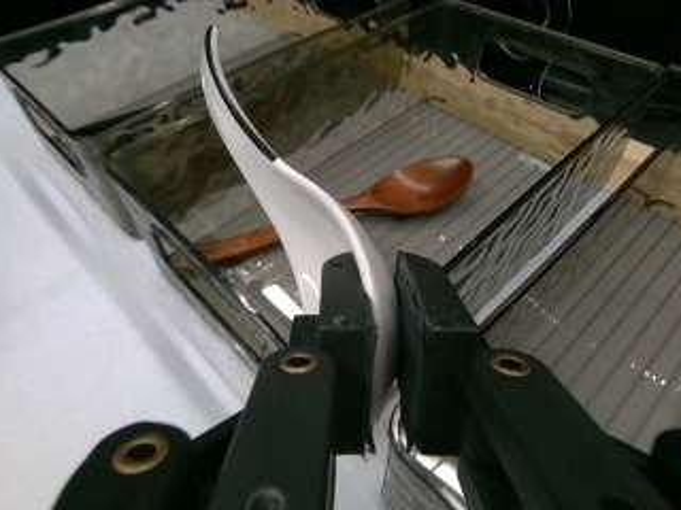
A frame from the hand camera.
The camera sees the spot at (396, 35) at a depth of 32 centimetres.
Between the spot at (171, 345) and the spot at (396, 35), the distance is 25 centimetres.
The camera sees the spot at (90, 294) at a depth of 26 centimetres.
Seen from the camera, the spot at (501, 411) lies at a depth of 6 centimetres.
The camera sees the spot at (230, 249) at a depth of 27 centimetres.
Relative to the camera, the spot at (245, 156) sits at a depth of 14 centimetres.
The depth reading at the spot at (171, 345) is 23 centimetres.
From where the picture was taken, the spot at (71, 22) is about 32 centimetres away.
